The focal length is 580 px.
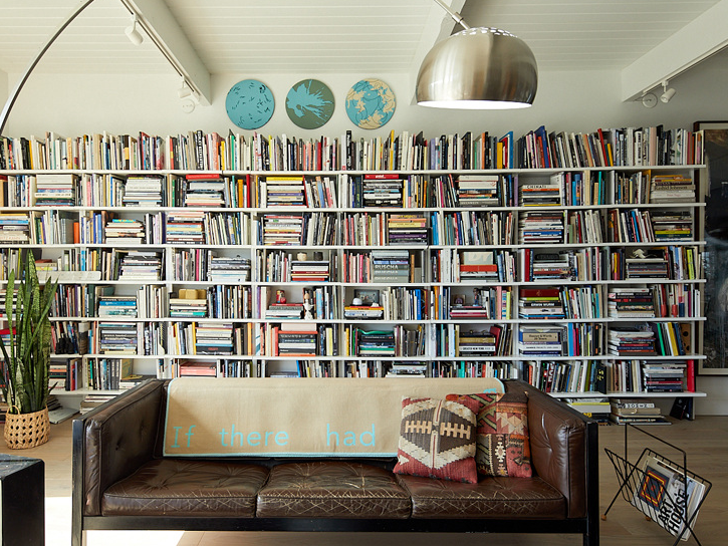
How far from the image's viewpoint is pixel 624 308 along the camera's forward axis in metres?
4.95

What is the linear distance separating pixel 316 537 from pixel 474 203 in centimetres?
302

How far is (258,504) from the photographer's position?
2.25 meters

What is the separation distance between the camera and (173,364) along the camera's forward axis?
187 inches

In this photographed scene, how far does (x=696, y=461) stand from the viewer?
3.95 metres

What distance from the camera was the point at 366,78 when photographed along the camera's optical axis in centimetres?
516

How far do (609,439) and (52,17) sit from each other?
4.94 m

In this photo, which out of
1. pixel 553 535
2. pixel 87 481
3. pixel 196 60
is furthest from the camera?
pixel 196 60

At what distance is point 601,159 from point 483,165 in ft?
3.14

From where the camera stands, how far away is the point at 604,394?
4897mm

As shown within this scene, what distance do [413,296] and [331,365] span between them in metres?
0.89

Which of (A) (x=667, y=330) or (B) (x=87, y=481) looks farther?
(A) (x=667, y=330)

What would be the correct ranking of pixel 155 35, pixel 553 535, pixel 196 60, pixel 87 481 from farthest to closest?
pixel 196 60 > pixel 155 35 > pixel 553 535 > pixel 87 481

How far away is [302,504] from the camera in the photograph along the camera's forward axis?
2.26 metres

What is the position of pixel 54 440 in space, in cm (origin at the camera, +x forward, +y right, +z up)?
(409, -227, -123)

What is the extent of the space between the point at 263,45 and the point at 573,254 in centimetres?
300

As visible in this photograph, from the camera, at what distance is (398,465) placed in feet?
8.54

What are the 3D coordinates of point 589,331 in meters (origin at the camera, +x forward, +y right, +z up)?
(4.97, 1.86, -0.49)

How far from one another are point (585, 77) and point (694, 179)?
49.6 inches

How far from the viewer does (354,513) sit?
227 centimetres

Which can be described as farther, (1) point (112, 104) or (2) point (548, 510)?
(1) point (112, 104)

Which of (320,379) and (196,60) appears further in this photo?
(196,60)

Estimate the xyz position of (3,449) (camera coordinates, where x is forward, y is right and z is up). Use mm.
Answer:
(3905, -2547, -1245)
